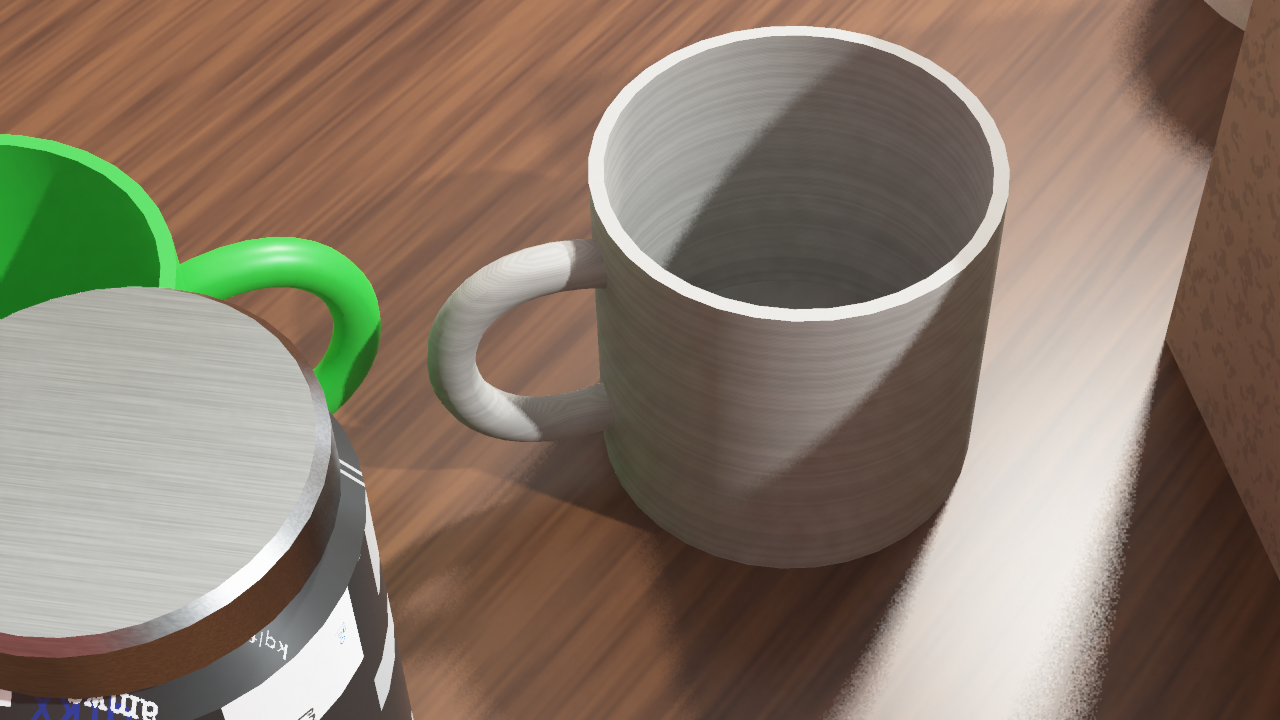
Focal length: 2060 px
point <652, 182> z distance from camera ... 442 millimetres.
range to the mug seen at <778, 222> ... 470 millimetres.
point <752, 21> camera depth ... 552 millimetres.
real distance point <685, 50> to the mug seen at <778, 222> ... 59 millimetres.
point <91, 580> camera depth ... 294 millimetres.
